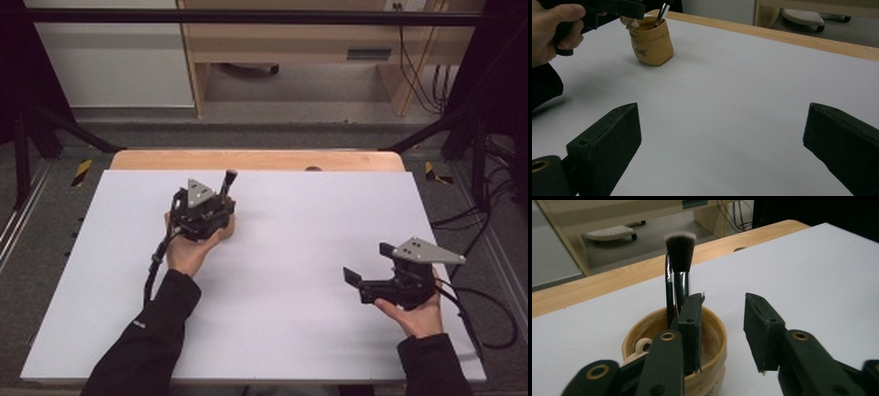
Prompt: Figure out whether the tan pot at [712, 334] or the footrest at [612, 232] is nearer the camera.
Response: tan pot

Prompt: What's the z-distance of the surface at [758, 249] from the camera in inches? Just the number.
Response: 14.6

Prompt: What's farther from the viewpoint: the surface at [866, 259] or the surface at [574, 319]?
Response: surface at [866, 259]

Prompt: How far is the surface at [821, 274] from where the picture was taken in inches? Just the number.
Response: 12.1

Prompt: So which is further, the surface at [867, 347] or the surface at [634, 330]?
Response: surface at [867, 347]

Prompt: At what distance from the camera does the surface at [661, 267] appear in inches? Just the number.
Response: 14.2

